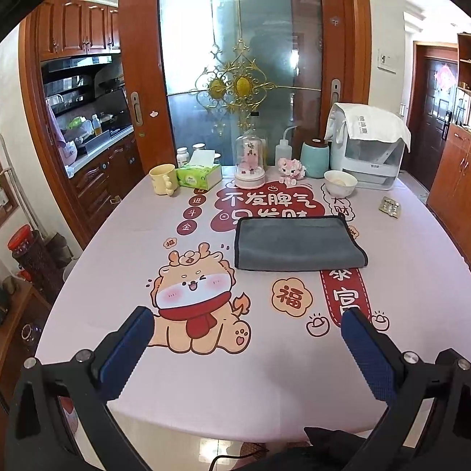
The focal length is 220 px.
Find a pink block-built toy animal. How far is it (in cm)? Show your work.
Pixel: (291, 170)
Endpoints: (291, 159), (291, 186)
Apparent size = 186 - 159 = 27 px
True size ≈ 9.2 cm
Depth = focal length · true size / apparent size = 220 · 9.2 / 27 = 75.0 cm
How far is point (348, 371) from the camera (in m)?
0.303
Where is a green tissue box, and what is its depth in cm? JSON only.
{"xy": [191, 175], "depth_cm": 71.5}
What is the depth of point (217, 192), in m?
0.719
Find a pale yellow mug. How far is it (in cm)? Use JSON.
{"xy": [162, 175], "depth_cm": 66.9}
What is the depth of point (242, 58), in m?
0.604
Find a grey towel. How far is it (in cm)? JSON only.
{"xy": [267, 244], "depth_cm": 51.3}
